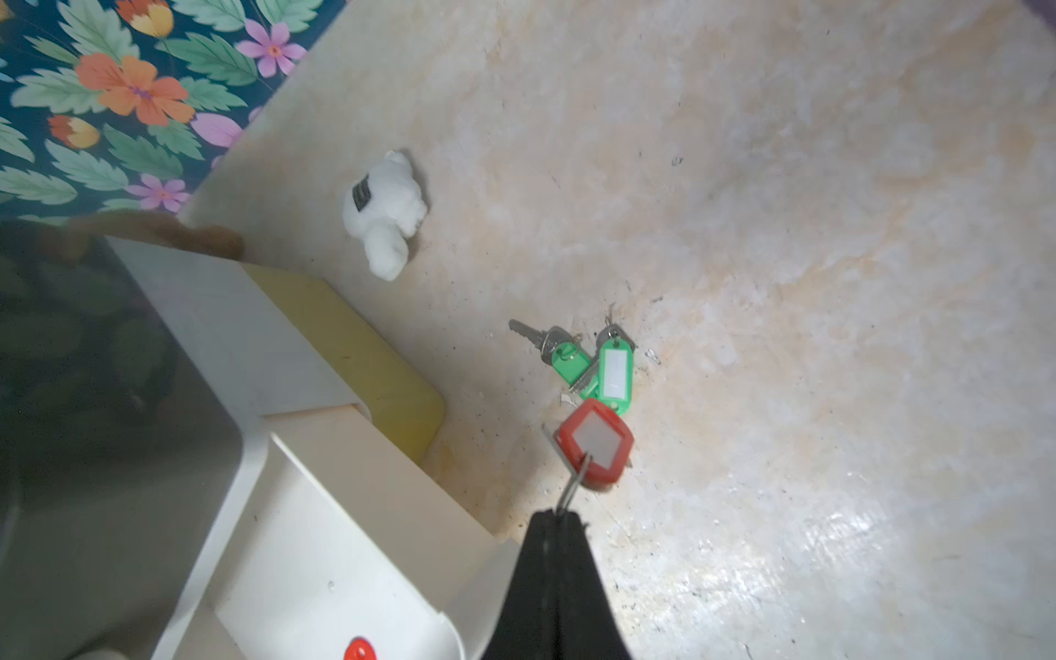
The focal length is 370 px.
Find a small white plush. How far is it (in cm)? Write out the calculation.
Position in the image: (385, 212)
Edge pixels: (353, 238), (423, 196)
Size in the image = √((423 − 353)² + (238 − 196)²) = 82 px
Physical size ≈ 6.4 cm
Depth = focal length × physical size ÷ size in the image = 370 × 6.4 ÷ 82 = 28.9 cm
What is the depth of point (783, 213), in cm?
22.0
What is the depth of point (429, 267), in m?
0.32
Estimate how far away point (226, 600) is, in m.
0.26
